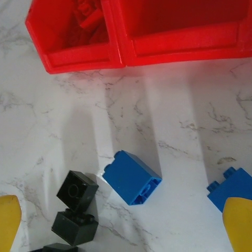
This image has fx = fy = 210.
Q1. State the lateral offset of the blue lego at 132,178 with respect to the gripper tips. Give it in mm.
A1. Right 9 mm.

